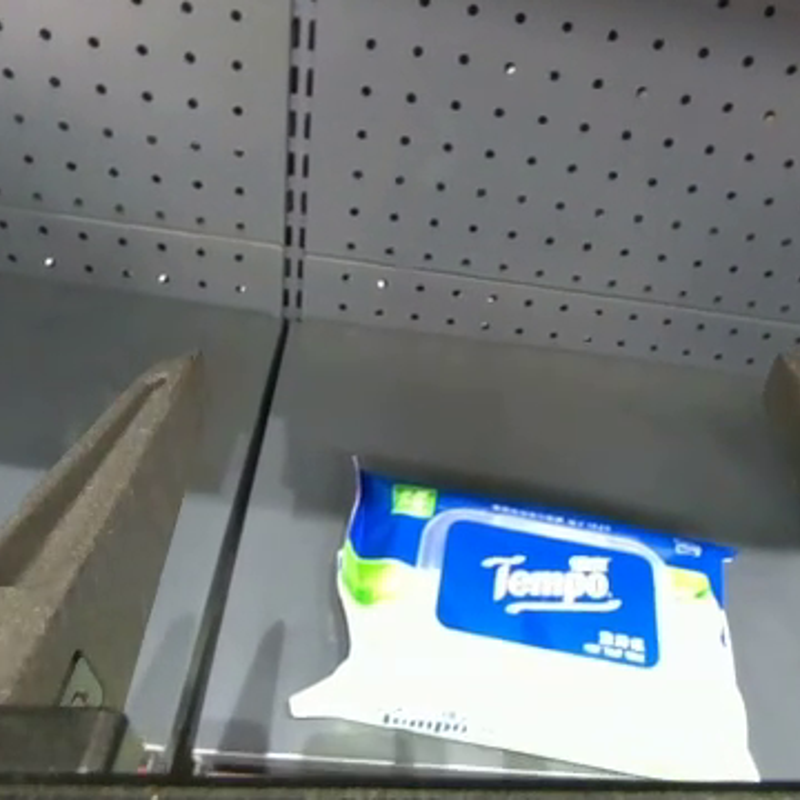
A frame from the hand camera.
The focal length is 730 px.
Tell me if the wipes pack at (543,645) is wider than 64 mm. yes
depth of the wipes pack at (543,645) The depth of the wipes pack at (543,645) is 299 mm.
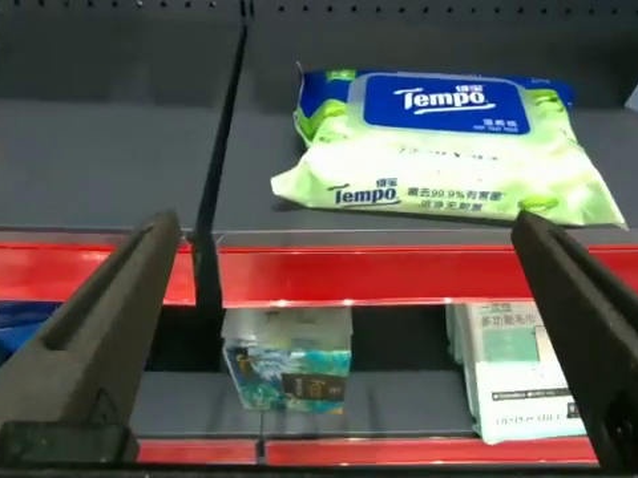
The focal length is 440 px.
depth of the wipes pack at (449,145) The depth of the wipes pack at (449,145) is 246 mm.
